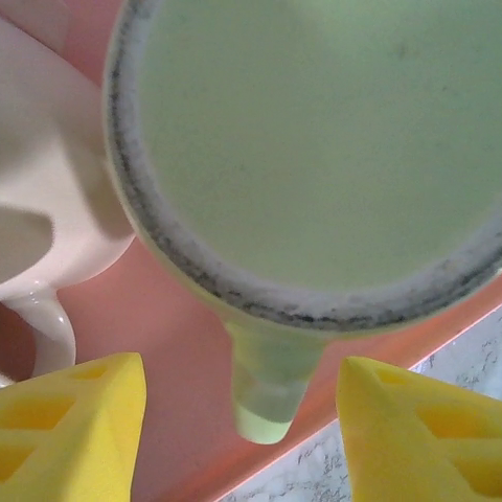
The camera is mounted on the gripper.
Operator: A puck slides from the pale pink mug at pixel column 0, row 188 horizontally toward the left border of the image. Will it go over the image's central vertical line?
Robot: No
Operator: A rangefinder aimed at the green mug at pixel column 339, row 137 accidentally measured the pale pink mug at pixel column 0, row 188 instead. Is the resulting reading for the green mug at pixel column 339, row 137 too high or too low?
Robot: Too high
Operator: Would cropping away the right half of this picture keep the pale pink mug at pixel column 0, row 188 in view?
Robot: Yes
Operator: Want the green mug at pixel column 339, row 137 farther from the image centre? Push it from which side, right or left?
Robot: Left
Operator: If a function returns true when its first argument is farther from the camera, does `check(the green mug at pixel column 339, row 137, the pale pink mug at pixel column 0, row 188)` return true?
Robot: No
